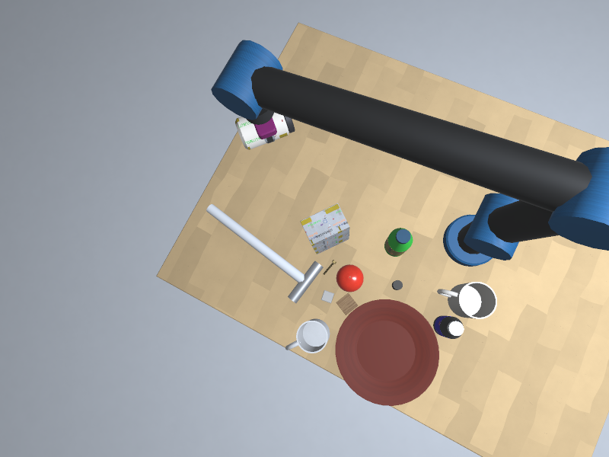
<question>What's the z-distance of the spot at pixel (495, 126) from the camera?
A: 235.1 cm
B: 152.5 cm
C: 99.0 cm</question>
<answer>C</answer>
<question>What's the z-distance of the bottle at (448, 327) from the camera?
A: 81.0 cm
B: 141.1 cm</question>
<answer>A</answer>
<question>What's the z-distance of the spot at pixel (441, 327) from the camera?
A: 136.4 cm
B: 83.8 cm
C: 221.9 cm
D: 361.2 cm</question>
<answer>B</answer>
